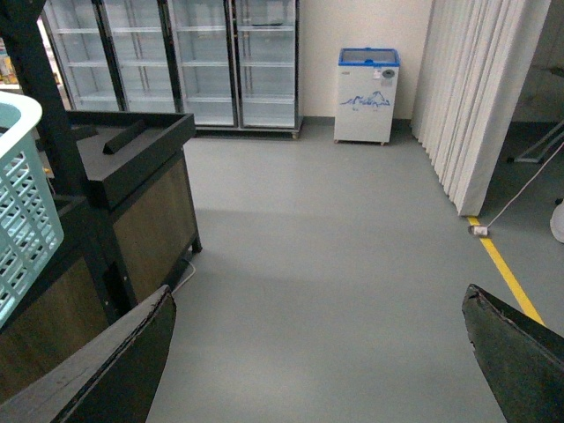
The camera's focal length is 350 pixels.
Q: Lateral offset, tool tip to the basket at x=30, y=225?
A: From here, 27.6cm to the left.
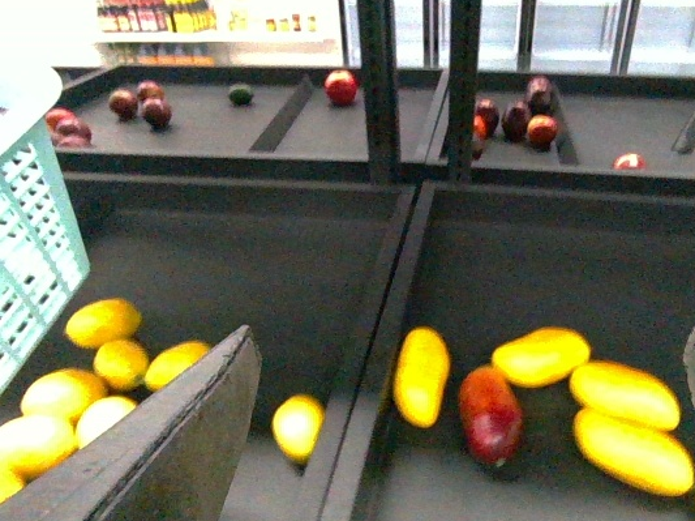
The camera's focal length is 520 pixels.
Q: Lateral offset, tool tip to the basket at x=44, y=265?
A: From here, 31.0cm to the left.
